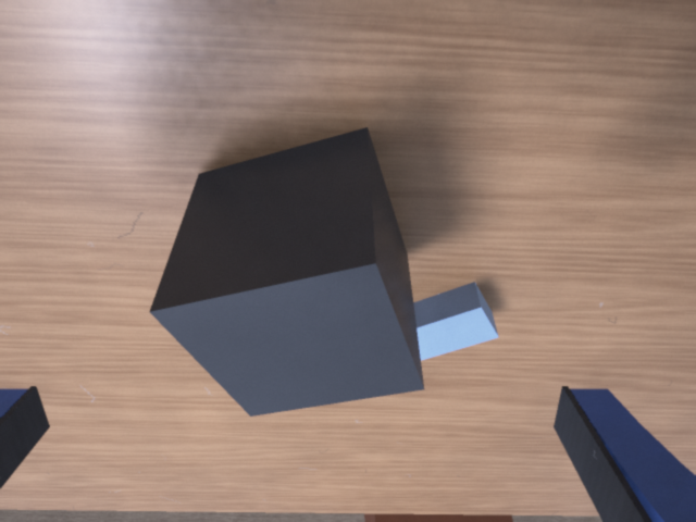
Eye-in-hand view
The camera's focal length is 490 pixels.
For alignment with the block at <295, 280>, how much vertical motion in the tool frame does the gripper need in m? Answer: up by 0.022 m
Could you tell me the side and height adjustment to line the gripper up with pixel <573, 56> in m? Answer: right by 0.052 m, up by 0.056 m
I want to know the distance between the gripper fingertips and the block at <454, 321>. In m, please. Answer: 0.069 m
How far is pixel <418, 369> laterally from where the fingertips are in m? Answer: right by 0.023 m
